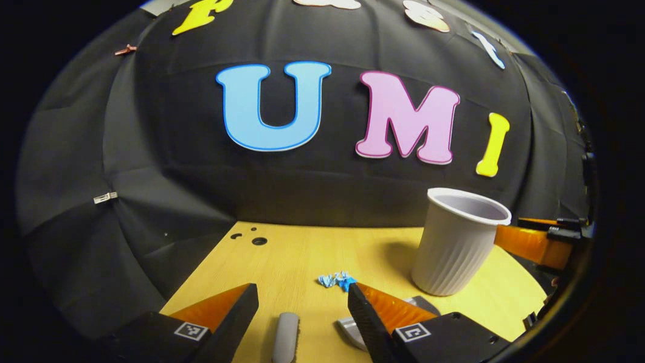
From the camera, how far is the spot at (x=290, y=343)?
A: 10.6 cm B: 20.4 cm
B: 20.4 cm
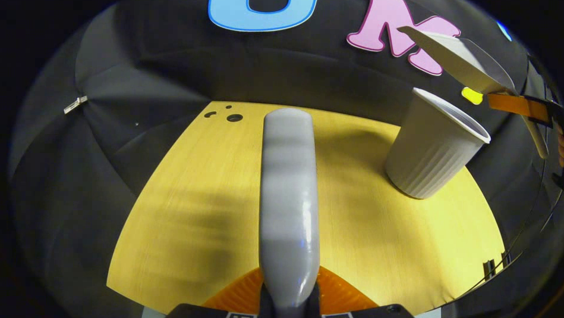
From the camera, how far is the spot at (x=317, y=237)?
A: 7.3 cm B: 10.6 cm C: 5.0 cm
B: 10.6 cm
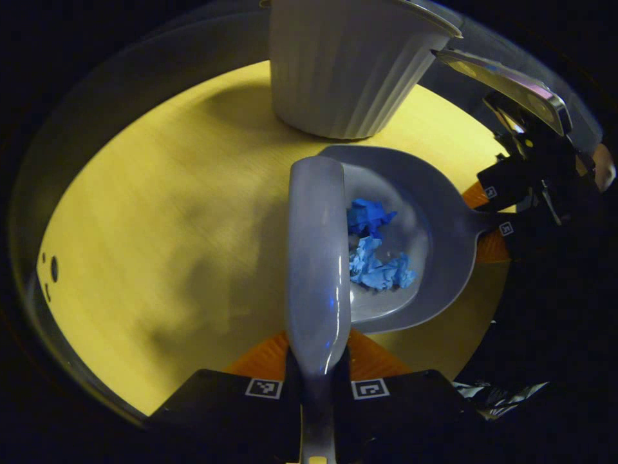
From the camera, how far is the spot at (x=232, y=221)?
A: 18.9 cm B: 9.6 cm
A: 18.9 cm
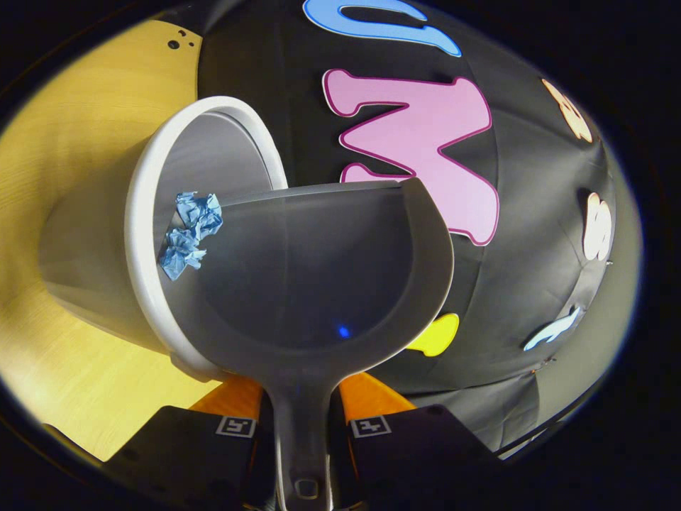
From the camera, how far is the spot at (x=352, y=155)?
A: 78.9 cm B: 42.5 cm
B: 42.5 cm
